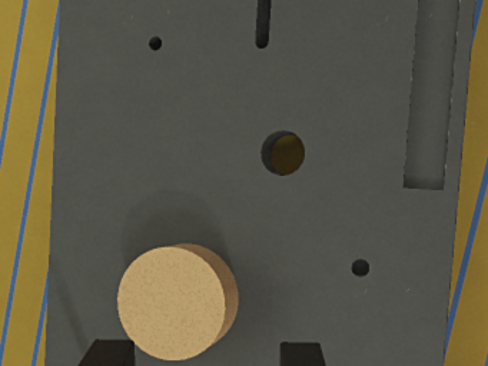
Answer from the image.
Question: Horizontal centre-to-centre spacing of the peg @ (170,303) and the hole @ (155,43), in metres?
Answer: 0.11

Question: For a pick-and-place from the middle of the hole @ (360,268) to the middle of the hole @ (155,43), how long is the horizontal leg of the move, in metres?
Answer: 0.12

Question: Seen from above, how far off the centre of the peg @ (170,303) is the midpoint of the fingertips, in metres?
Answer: 0.06

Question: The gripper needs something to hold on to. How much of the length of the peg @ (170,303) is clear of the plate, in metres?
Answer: 0.02

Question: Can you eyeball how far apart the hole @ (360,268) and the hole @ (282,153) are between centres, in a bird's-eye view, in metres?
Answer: 0.05

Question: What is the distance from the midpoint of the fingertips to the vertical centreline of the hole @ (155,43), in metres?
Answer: 0.12

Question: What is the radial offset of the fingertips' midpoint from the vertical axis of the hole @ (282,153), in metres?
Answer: 0.05

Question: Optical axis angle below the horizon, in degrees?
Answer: 75

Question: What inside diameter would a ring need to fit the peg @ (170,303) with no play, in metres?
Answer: 0.04

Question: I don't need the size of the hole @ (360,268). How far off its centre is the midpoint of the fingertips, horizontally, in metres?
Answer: 0.02

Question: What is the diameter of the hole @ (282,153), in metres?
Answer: 0.02

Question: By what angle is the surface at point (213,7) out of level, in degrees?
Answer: 0

